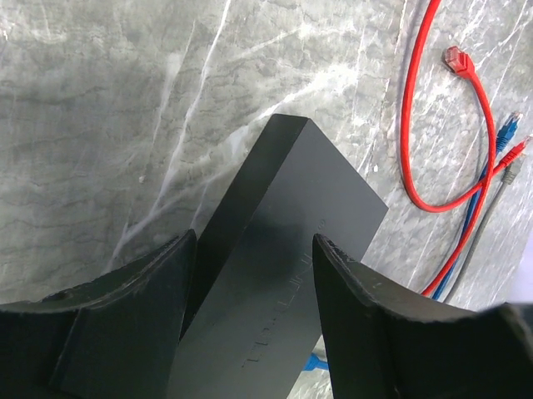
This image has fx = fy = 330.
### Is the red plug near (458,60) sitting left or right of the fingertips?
right

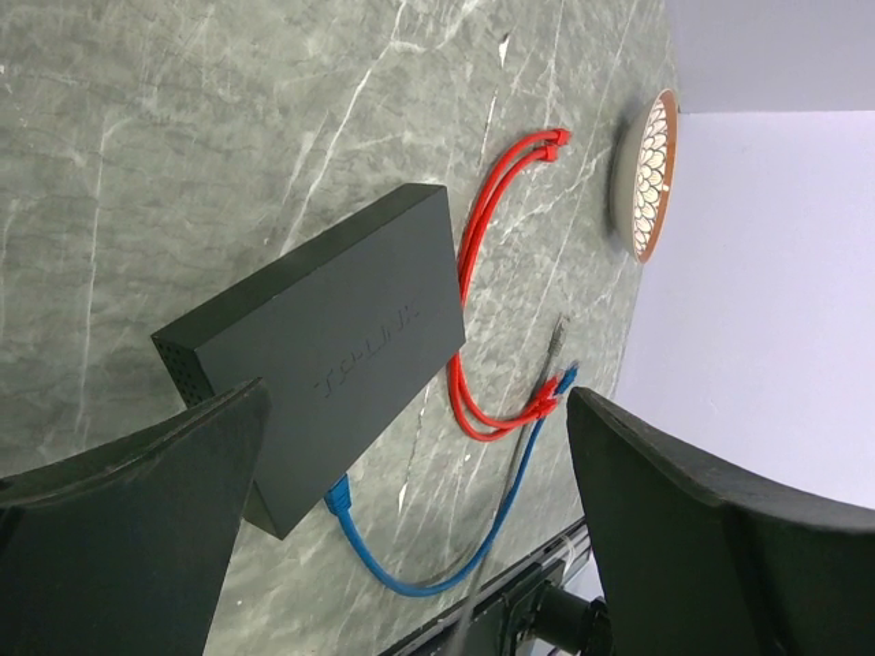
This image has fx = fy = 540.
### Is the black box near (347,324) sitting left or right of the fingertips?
left

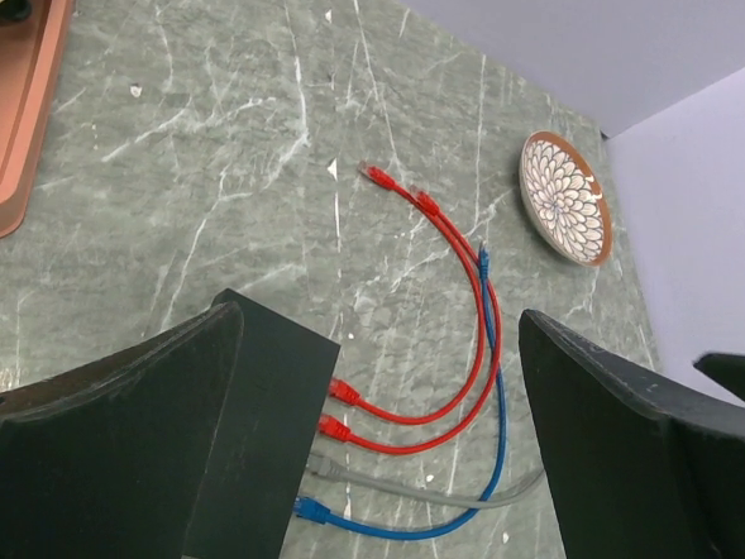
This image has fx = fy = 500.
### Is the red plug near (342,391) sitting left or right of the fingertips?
left

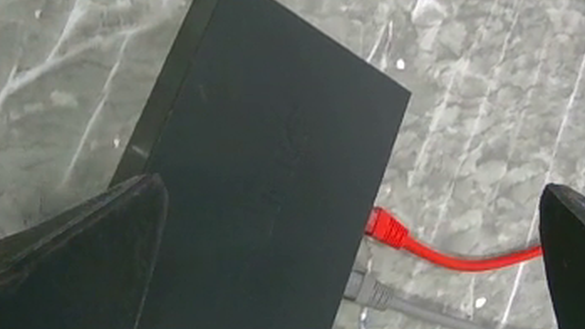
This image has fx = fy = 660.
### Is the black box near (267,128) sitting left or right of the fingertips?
left

